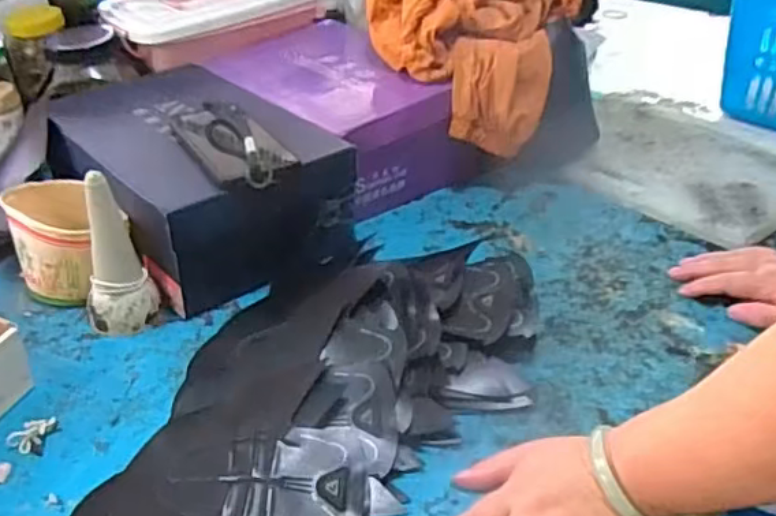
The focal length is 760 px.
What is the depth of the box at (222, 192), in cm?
79.5
